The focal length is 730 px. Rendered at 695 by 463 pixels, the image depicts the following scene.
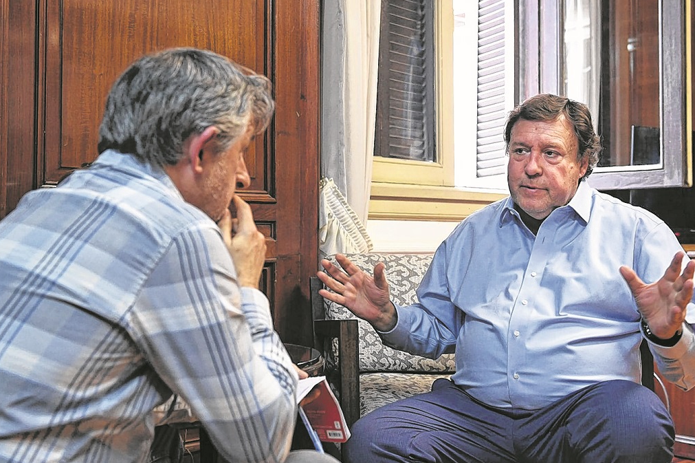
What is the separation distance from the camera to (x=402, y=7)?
126 inches

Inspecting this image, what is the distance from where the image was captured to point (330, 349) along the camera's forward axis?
7.04 ft

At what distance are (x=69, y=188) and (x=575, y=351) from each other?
1206 mm

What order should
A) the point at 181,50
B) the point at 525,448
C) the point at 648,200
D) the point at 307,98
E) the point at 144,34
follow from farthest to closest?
the point at 648,200
the point at 307,98
the point at 144,34
the point at 525,448
the point at 181,50

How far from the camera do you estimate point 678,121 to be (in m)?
2.94

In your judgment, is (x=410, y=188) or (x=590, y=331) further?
(x=410, y=188)

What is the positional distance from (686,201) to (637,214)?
2.12 m

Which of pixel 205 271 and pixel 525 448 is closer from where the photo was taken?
pixel 205 271

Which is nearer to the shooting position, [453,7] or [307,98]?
[307,98]

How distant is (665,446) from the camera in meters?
1.51

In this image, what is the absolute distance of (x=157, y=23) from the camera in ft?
6.39

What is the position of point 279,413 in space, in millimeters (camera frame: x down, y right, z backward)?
(248, -93, -1003)

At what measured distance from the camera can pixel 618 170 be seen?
316cm

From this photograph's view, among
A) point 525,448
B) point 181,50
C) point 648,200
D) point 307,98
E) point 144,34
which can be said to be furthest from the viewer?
point 648,200

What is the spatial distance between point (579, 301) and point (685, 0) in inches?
69.4

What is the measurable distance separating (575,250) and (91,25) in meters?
1.33

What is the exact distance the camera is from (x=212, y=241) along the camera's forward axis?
974mm

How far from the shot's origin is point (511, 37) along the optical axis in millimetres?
3592

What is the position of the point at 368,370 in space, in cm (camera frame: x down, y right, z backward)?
(44, 7, -233)

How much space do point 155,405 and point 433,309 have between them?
1.11 m

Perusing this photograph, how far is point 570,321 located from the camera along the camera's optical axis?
176 centimetres

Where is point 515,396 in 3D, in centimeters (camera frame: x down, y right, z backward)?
(39, 39, -173)

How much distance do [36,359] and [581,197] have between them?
139 centimetres
